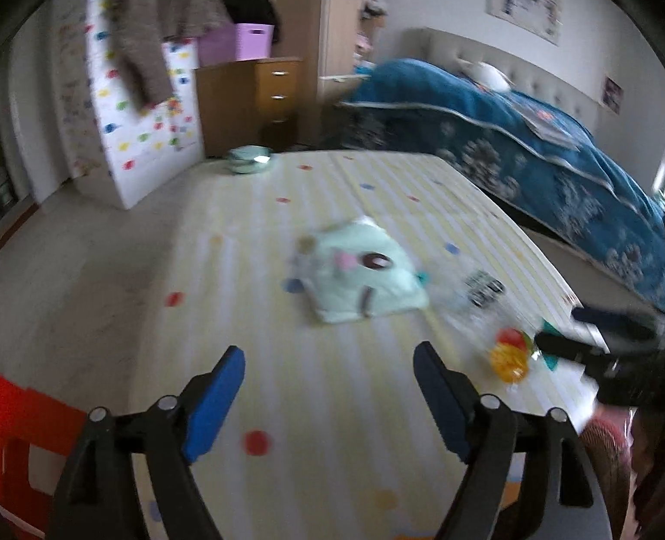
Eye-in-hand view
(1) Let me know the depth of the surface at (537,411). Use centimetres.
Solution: 12.7
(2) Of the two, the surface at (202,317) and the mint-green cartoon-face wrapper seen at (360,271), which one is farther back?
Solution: mint-green cartoon-face wrapper seen at (360,271)
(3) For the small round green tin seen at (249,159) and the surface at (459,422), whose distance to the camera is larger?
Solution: small round green tin seen at (249,159)
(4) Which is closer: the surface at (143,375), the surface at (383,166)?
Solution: surface at (143,375)
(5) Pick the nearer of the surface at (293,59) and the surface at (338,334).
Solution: surface at (338,334)
